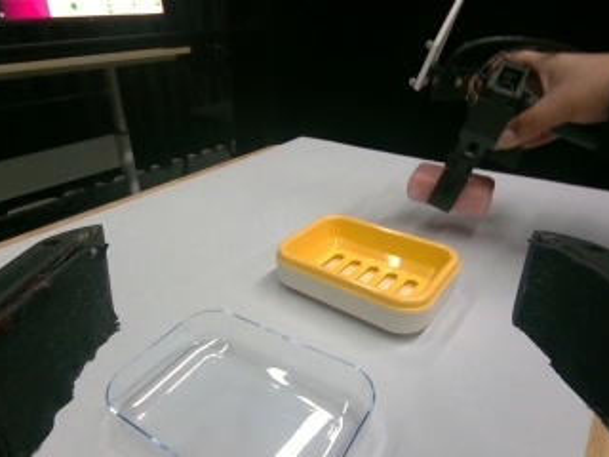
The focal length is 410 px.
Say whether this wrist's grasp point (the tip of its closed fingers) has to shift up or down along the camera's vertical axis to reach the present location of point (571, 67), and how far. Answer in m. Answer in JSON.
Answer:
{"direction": "up", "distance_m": 0.136}

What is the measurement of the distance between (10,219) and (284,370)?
2192mm

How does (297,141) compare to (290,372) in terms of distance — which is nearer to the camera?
(290,372)

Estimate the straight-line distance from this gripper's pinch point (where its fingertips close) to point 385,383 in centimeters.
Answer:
17.9

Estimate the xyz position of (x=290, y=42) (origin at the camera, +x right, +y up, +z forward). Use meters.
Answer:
(-0.045, 0.557, 1.239)

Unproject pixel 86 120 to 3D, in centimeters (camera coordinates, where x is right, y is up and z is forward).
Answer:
(-107.8, 53.2, 196.1)

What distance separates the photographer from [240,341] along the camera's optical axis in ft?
0.962

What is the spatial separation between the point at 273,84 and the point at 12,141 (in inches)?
49.39

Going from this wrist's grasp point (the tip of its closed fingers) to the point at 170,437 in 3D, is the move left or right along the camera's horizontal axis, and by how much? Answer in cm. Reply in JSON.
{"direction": "left", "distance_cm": 7.6}

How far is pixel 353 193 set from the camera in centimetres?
54.1

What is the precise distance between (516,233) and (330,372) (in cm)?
28.5

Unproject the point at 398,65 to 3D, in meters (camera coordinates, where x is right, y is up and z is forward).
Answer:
(0.216, 0.377, 0.974)

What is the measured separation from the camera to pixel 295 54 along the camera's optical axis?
1.231 metres

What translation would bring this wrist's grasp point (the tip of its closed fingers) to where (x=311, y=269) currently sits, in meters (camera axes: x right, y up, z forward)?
(0.003, -0.024, 0.204)

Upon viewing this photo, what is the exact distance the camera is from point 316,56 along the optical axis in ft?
3.814

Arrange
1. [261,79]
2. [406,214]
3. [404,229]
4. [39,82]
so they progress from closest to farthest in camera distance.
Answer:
[404,229] → [406,214] → [261,79] → [39,82]

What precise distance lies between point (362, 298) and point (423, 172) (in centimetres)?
17.5

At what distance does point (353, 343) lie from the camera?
0.293m

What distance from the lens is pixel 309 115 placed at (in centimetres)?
124.8

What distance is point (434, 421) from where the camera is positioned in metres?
0.238

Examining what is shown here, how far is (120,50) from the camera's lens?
112.5cm

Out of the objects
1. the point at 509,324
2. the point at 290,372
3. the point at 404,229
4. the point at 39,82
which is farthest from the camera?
the point at 39,82

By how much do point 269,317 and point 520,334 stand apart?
18.1cm

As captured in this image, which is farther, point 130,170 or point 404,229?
point 130,170

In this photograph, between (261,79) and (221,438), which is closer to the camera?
(221,438)

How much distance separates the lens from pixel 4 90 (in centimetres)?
165.9

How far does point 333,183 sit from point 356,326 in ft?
0.974
